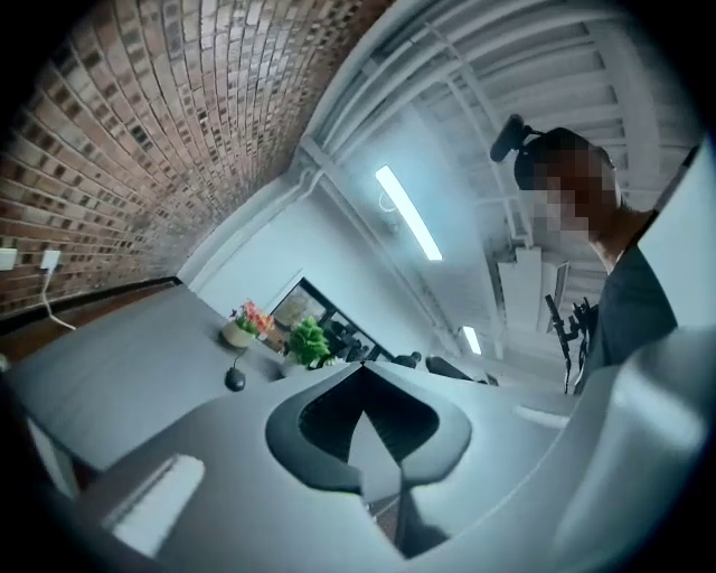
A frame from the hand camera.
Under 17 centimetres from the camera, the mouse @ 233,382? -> no
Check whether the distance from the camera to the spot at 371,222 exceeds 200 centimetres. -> yes
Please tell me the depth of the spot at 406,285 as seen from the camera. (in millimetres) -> 3177 millimetres.
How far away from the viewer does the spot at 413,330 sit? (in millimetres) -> I'd say 4314 millimetres.
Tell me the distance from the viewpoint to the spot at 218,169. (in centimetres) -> Its depth is about 98 centimetres.
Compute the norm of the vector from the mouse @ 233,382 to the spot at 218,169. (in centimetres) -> My estimate is 156 centimetres.
